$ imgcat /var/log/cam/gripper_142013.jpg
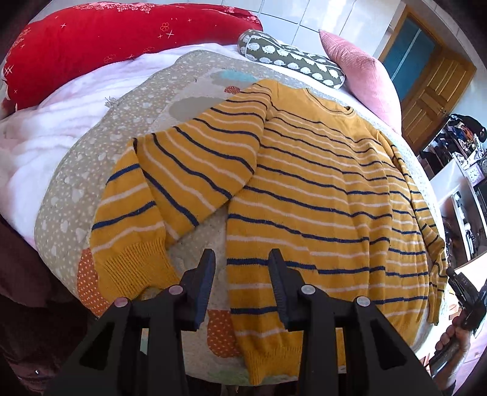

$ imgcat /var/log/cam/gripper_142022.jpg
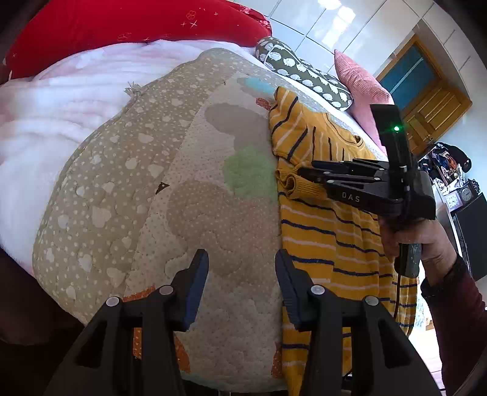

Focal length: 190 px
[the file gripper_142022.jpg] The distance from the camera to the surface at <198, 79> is 0.275 m.
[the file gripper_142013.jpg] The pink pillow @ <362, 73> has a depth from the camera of 0.391 m.
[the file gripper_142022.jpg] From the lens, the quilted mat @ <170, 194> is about 0.152 m away.
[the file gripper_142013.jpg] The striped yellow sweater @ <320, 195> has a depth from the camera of 0.223 m.
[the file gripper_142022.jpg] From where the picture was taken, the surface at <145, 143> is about 0.169 m away.
